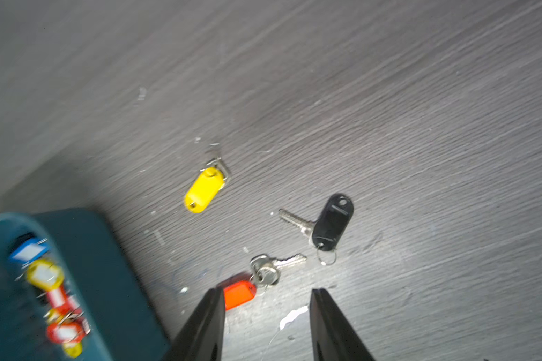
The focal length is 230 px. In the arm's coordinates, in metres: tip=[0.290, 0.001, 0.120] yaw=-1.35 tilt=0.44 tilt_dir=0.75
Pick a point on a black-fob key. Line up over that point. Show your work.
Black-fob key: at (331, 224)
Where the gripper would land: (306, 213)
Offset right in the picture ≈ 0.022 m
Offset up in the picture ≈ -0.006 m
Picture right, in the arm's axes = (cos(yaw), sin(yaw)) = (cos(-1.35), sin(-1.35)) = (0.219, -0.976)
Picture up, in the arm's axes = (-sin(yaw), cos(yaw)) = (0.976, 0.219)
Move = offset right · picture right + offset up · picture up = 0.022 · (0.219, -0.976) + (-0.006) · (0.976, 0.219) = (-0.001, -0.023) m
Goal = tip + move = (0.290, 0.001) + (-0.001, -0.023) = (0.289, -0.022) m
Distance to move = √((-0.001)² + (-0.023)²) = 0.023 m
Lined up to begin with (within 0.02 m)? 0.023 ≥ 0.02, so no
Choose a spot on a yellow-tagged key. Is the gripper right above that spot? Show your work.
Yellow-tagged key: at (214, 176)
Where the gripper would land: (306, 213)
Offset right in the picture ≈ -0.085 m
Offset up in the picture ≈ 0.029 m
Picture right, in the arm's axes = (cos(yaw), sin(yaw)) = (cos(-1.35), sin(-1.35)) = (0.219, -0.976)
Picture up, in the arm's axes = (-sin(yaw), cos(yaw)) = (0.976, 0.219)
Move = offset right · picture right + offset up · picture up = -0.085 · (0.219, -0.976) + 0.029 · (0.976, 0.219) = (0.010, 0.089) m
Goal = tip + move = (0.290, 0.001) + (0.010, 0.089) = (0.300, 0.090) m
Distance to move = √(0.010² + 0.089²) = 0.090 m
Lined up (within 0.02 m)? 0.090 ≥ 0.02, so no
